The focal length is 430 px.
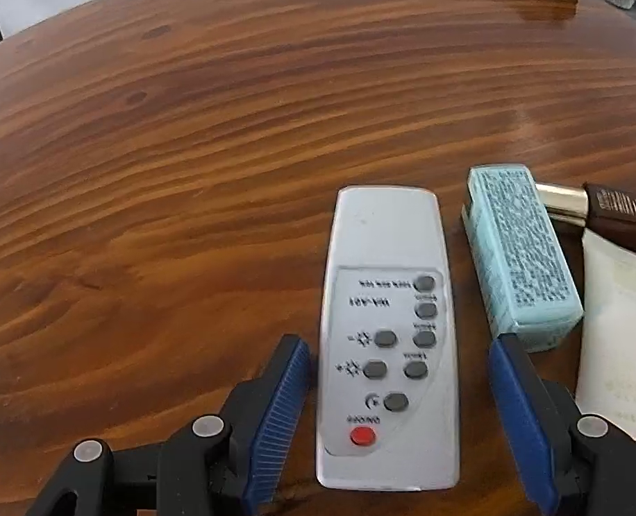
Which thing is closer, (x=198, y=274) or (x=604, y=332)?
(x=604, y=332)

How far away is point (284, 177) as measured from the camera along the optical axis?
18.1 cm

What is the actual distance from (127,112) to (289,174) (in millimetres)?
124

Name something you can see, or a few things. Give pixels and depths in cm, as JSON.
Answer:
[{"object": "cream tube", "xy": [618, 334], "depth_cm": 10.5}, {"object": "wooden table", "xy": [126, 188], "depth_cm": 18.7}, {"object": "teal box", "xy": [518, 258], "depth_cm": 11.8}, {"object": "brown lipstick", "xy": [612, 209], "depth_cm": 13.3}, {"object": "silver remote", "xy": [389, 348], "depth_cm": 11.6}]

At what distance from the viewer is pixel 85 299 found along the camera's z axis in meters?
0.152

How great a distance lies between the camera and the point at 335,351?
118 mm

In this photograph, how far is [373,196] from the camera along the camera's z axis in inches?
5.90

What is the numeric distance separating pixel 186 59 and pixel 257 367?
226 mm

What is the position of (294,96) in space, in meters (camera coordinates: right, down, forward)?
(-0.015, -0.087, 0.221)

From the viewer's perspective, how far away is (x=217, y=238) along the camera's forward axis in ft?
0.539

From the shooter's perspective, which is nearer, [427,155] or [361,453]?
[361,453]

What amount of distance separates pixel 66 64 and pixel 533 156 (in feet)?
1.181

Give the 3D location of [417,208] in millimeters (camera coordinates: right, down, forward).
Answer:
(34, -17, 144)

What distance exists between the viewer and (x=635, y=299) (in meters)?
0.113

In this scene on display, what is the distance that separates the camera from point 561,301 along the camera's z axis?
10.8 centimetres

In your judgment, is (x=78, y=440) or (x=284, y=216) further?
(x=284, y=216)

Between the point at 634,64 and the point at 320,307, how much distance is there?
0.318 metres

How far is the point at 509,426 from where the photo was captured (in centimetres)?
9.2
